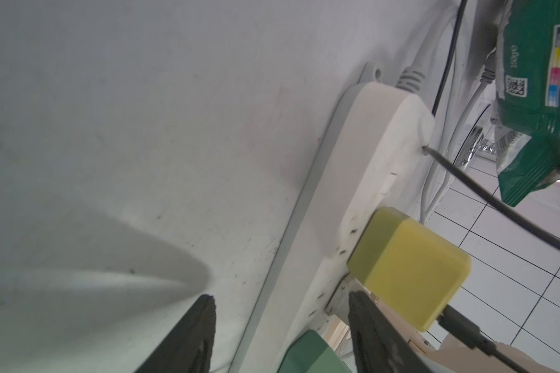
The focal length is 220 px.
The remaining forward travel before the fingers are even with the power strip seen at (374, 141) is 2.8 cm.
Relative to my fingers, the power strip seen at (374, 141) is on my right.
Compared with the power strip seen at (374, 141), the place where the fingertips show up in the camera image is lower.
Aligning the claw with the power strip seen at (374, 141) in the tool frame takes 4.4 cm to the right and 5.7 cm up.
